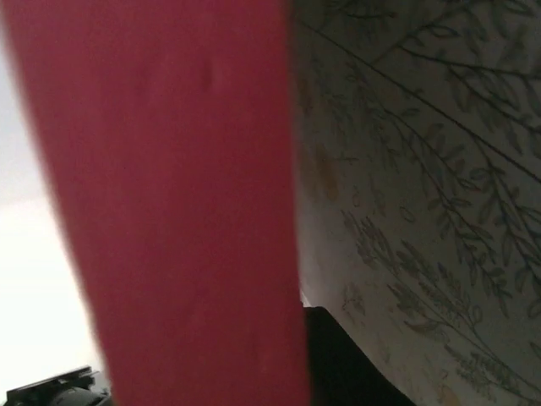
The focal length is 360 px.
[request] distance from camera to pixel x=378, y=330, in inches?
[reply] about 6.7 inches
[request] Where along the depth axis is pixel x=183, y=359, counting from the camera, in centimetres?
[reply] about 6.3 centimetres
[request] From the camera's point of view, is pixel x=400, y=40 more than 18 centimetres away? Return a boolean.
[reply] false
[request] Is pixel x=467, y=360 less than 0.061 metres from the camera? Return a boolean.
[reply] false
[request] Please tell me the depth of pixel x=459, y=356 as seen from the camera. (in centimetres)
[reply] about 10.5 centimetres
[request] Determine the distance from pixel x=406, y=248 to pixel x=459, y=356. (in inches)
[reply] about 1.3 inches
